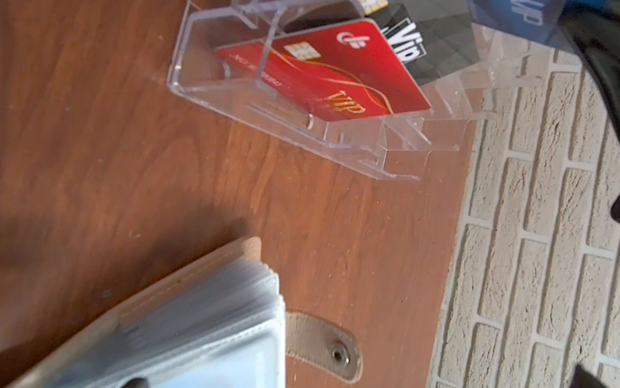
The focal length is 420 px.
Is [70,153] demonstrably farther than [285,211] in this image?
No

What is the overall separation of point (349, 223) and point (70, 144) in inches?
7.21

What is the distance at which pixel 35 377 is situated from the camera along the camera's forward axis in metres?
0.112

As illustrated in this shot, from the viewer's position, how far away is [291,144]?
0.193 meters

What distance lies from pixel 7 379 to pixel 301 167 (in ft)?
0.414

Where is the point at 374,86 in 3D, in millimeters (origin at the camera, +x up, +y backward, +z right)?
(39, -157, 25)

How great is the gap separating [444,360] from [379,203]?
53.5 cm

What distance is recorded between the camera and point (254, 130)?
168 mm

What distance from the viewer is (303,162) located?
0.207 metres

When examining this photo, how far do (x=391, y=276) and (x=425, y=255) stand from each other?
0.427 feet

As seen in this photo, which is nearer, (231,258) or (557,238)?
(231,258)

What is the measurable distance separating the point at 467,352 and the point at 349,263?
54.3 cm

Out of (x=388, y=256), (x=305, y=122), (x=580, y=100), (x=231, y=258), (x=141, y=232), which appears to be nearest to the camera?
(x=141, y=232)

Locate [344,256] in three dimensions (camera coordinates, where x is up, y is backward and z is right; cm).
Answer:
(-3.7, -27.6, 2.4)

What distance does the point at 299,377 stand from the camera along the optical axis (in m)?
0.251

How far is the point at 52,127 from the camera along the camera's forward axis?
106mm

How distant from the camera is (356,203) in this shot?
0.274 metres

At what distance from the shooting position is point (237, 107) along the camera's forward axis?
0.157m

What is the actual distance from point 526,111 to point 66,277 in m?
0.717

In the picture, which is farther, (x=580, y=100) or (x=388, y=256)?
(x=580, y=100)

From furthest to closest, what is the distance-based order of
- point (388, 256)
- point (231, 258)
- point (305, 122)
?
point (388, 256)
point (305, 122)
point (231, 258)

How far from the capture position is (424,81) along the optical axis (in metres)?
0.162

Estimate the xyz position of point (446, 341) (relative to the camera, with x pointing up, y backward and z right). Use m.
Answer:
(-0.239, -0.738, 0.243)
